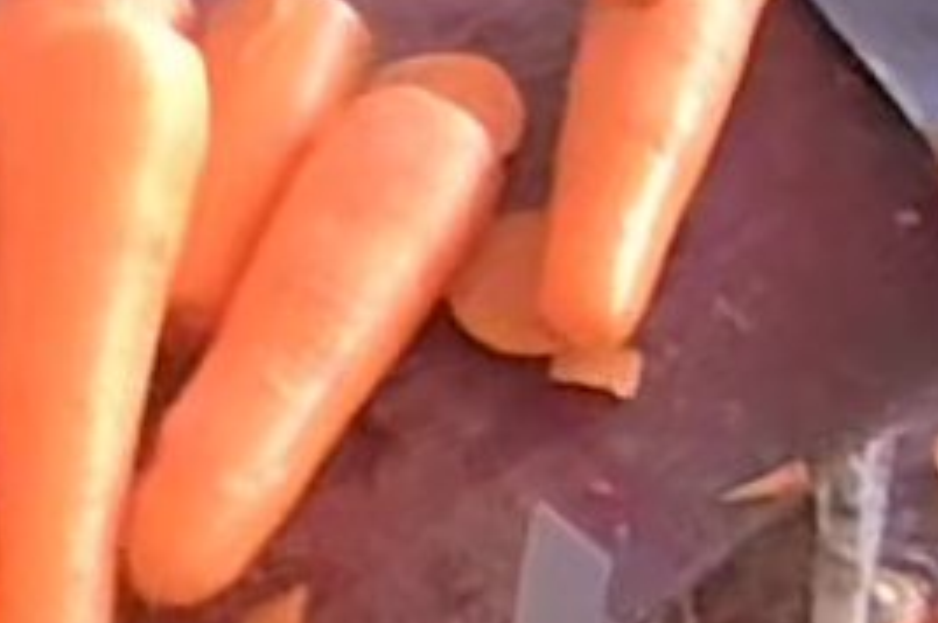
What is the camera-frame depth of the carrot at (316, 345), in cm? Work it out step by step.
Edges: (453, 103), (145, 601)
Actual size across the view ≈ 16.1 cm
Size in pixels = √((453 - 145)² + (601 - 103)²) = 586 px
Focal length ≈ 2030 px
Distance = focal length × actual size / size in pixels = 2030 × 16.1 / 586 = 55.8 cm
